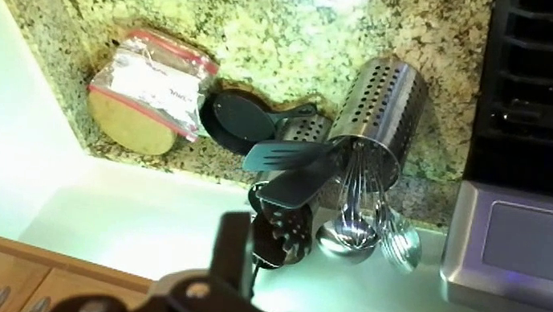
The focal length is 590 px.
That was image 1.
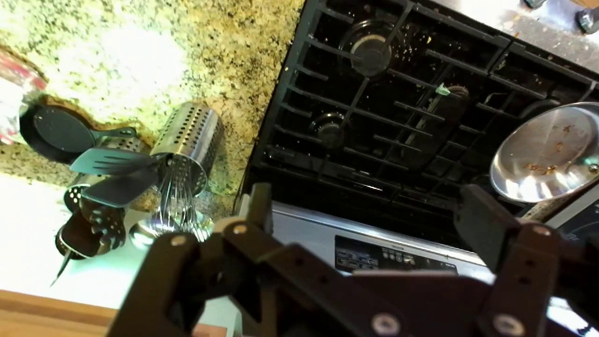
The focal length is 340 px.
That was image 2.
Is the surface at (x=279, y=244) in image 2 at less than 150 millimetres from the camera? Yes.
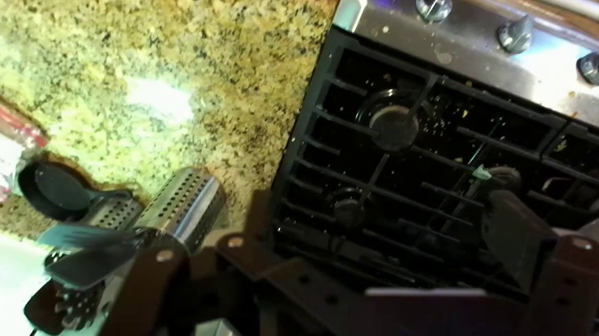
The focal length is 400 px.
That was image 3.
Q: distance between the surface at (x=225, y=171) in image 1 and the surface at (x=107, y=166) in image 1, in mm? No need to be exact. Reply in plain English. The distance is about 273 millimetres.
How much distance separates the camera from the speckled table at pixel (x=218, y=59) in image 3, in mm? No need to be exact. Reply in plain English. 656 millimetres.
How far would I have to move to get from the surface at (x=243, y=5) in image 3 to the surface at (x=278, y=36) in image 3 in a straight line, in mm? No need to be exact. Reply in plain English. Straight line: 68 millimetres.
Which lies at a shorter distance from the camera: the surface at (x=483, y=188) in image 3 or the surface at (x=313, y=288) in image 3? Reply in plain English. Should be the surface at (x=313, y=288) in image 3.
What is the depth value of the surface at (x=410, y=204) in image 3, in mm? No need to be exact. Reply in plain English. Estimated at 712 millimetres.
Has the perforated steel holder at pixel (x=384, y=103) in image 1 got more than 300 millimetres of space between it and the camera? Yes.
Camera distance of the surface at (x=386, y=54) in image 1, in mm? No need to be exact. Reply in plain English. The depth is 922 millimetres.
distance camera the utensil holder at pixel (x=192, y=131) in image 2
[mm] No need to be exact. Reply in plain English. About 682 millimetres from the camera.
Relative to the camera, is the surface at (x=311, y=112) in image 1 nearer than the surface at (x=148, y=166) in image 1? Yes.
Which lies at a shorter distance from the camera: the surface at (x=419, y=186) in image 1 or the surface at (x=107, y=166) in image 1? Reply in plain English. Going with the surface at (x=419, y=186) in image 1.
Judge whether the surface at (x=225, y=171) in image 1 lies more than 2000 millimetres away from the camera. No.
